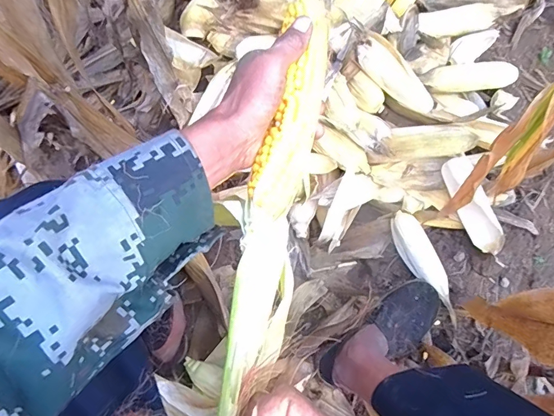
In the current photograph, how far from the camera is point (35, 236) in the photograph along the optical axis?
9.97 inches

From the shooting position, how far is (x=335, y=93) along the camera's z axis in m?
0.827

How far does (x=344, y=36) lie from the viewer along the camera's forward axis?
845mm

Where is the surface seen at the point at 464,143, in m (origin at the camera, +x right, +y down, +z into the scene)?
(0.390, -0.135, 0.832)

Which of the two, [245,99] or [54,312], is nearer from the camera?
[54,312]

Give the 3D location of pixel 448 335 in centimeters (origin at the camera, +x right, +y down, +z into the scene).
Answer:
(34.3, 25.5, 80.1)

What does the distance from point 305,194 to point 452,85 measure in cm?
45.3

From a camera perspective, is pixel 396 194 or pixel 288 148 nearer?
pixel 288 148

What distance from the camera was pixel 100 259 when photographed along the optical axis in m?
0.279

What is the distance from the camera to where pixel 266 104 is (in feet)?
1.093

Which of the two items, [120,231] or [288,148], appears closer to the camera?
[120,231]

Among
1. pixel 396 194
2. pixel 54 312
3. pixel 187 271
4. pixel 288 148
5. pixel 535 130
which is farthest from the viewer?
pixel 396 194

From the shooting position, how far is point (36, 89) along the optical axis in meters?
0.455

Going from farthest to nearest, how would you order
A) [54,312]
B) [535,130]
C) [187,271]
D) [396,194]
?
[396,194]
[187,271]
[535,130]
[54,312]

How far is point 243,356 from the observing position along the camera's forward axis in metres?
0.309

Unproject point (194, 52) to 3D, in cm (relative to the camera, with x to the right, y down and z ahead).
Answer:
(-19.1, -35.9, 92.1)

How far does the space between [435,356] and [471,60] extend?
2.434 feet

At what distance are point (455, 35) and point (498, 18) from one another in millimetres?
133

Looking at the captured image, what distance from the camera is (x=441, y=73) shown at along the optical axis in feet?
3.072

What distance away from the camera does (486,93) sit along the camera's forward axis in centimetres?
99.1

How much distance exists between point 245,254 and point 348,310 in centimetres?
53.1

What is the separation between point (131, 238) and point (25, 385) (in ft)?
0.359

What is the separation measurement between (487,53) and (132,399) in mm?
1123
